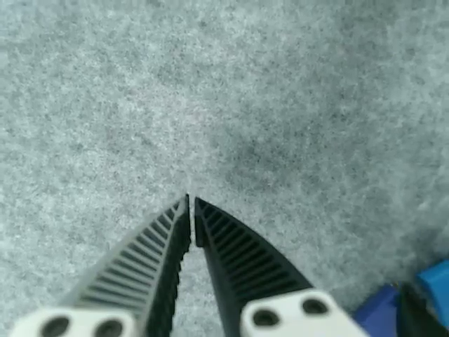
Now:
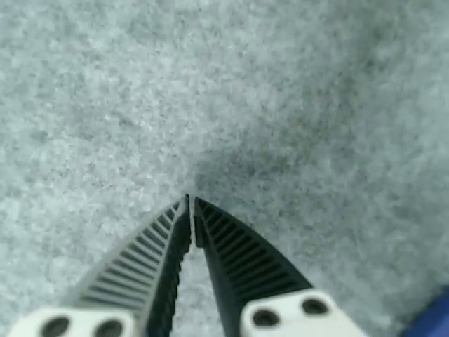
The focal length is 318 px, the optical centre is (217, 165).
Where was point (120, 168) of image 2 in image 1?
[138, 177]
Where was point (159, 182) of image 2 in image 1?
[168, 191]
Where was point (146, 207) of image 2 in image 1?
[156, 209]
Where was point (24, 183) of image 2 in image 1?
[59, 183]
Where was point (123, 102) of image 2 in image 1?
[145, 127]
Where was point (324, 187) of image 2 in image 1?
[294, 204]
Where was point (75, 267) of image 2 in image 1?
[93, 253]
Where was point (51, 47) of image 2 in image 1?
[95, 81]
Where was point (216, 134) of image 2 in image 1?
[215, 157]
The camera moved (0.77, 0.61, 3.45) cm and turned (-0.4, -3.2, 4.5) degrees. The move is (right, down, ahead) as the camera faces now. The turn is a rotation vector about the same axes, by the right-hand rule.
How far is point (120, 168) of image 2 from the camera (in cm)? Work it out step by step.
In image 1: (138, 177)
Lens distortion: small
Without the rotation = (138, 177) rotated by (0.4, 3.2, -4.5) degrees = (158, 180)
Shift in x = 158 - 120 = 38 px
Pixels from centre = 158 - 217 = -59 px
Depth = (focal length * move right - pixels from centre * move ahead) / shift = (318 * 0.77 - (-59) * 3.45) / 38 = (244.86 - (-203.55)) / 38 = 448.41 / 38 = 11.8 cm
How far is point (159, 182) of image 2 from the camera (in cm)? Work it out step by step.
In image 1: (168, 191)
Lens distortion: small
Without the rotation = (168, 191) rotated by (0.4, 3.2, -4.5) degrees = (188, 192)
Shift in x = 188 - 159 = 29 px
Pixels from centre = 188 - 217 = -29 px
Depth = (focal length * move right - pixels from centre * move ahead) / shift = (318 * 0.77 - (-29) * 3.45) / 29 = (244.86 - (-100.05)) / 29 = 344.91 / 29 = 11.9 cm
